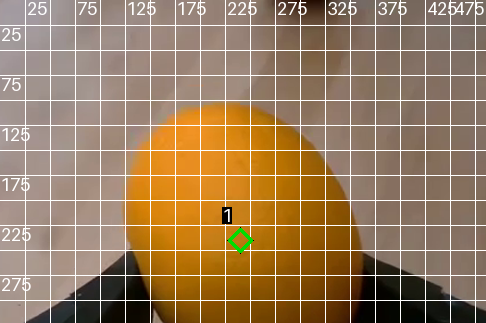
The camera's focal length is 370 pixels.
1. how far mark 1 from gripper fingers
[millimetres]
around 41 mm
